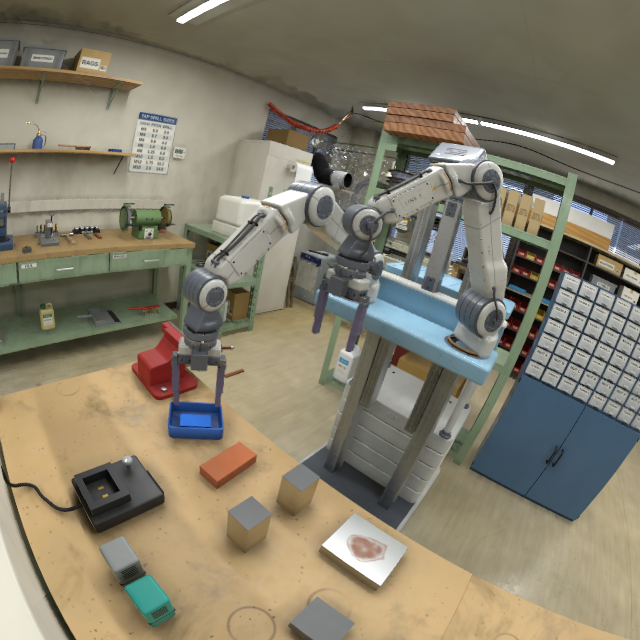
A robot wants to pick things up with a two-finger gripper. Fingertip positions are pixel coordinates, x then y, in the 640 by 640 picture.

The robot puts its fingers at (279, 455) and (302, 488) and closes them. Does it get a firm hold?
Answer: No

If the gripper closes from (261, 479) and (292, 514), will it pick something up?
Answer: No

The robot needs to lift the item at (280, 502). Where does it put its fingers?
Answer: [[279, 474], [317, 502]]

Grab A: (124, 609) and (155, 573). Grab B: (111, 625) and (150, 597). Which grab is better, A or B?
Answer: A

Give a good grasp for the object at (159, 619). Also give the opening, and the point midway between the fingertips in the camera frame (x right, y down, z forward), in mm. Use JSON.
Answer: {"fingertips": [[125, 614], [172, 584]], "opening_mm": 83, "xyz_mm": [-219, 359, 280]}

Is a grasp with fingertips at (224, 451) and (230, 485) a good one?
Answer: Yes

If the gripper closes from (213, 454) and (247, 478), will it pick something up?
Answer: Yes

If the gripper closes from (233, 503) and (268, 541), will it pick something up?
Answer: Yes

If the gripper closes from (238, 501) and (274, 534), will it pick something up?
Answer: Yes

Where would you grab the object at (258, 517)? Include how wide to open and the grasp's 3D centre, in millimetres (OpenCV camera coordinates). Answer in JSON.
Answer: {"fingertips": [[228, 505], [268, 540]], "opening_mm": 89, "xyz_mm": [-112, 315, 441]}

